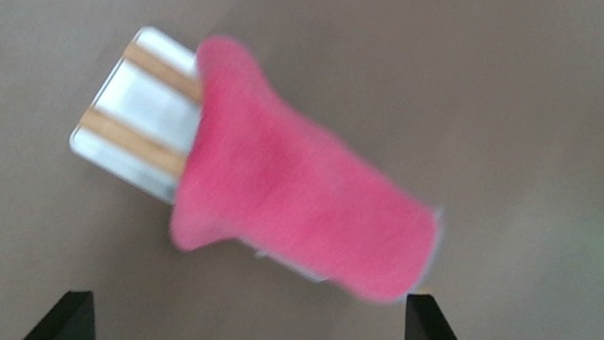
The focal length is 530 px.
Tell me whether the towel at (x=295, y=193) is left or right of the end effector.
Right
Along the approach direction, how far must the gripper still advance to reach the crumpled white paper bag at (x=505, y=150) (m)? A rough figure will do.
No crumpled white paper bag visible
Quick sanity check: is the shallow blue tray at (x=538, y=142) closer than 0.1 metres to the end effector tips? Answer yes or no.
Not in the image
